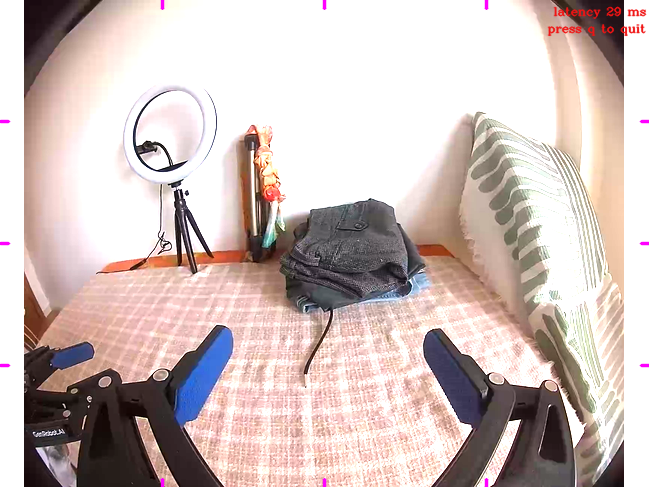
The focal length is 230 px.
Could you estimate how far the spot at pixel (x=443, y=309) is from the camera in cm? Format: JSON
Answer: {"value_cm": 38.7}
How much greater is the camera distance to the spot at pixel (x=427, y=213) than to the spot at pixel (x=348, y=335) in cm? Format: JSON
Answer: {"value_cm": 25.6}
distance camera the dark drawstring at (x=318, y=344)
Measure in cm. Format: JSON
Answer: {"value_cm": 32.5}
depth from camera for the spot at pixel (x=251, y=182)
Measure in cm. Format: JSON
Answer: {"value_cm": 46.4}
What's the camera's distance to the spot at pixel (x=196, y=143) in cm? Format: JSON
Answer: {"value_cm": 45.8}
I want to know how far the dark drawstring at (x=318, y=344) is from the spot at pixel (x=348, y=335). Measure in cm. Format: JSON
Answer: {"value_cm": 5.2}
